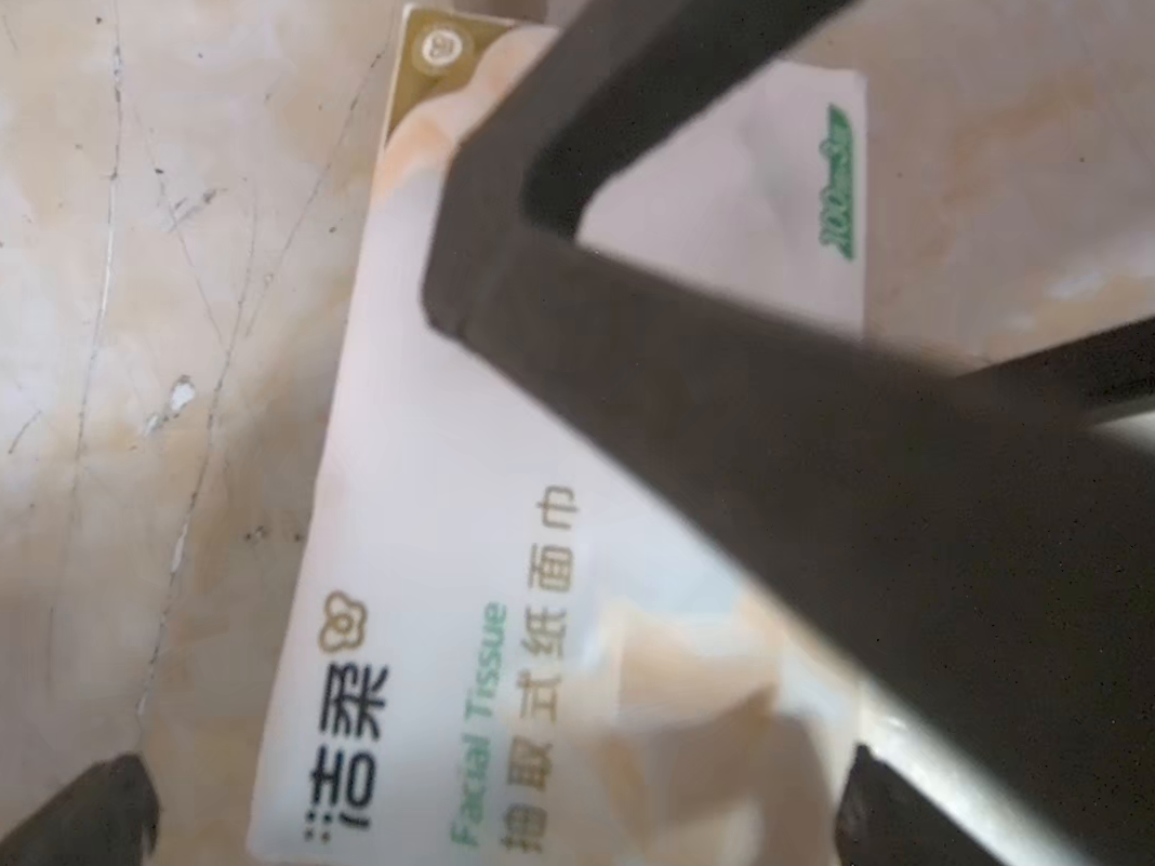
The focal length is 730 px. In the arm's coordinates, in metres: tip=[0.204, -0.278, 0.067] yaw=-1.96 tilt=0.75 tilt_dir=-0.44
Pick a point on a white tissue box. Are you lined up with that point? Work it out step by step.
White tissue box: at (445, 647)
Going straight down, the gripper lands at: (480, 792)
Error right in the image ≈ -0.005 m
Error up in the image ≈ 0.017 m
Image right, in the arm's axes = (cos(yaw), sin(yaw)) = (cos(-1.96), sin(-1.96)) = (-0.379, -0.925)
Image up, in the arm's axes = (-sin(yaw), cos(yaw)) = (0.925, -0.379)
Move = error right * image right + error up * image up = -0.005 * (-0.379, -0.925) + 0.017 * (0.925, -0.379) = (0.018, -0.002) m
New position = tip + move = (0.204, -0.278) + (0.018, -0.002) = (0.222, -0.280) m
Length of the move = sqrt(0.018^2 + (-0.002)^2) = 0.018 m
Lined up (within 0.02 m)? 0.018 < 0.02, so yes
